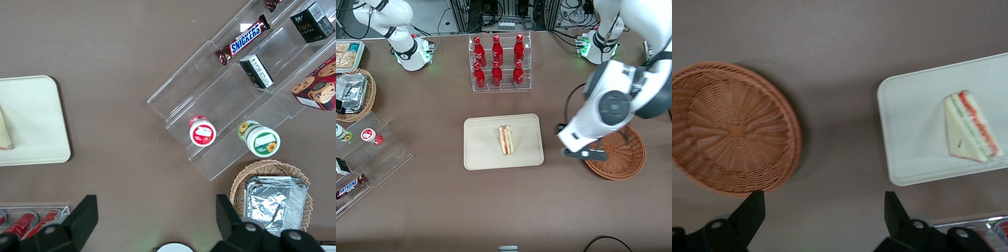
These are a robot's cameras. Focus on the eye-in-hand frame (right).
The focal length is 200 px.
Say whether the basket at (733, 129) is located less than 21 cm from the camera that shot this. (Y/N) N
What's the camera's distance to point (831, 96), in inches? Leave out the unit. 16.9
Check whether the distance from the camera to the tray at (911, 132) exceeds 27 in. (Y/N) N
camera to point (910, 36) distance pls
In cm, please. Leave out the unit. 38.9
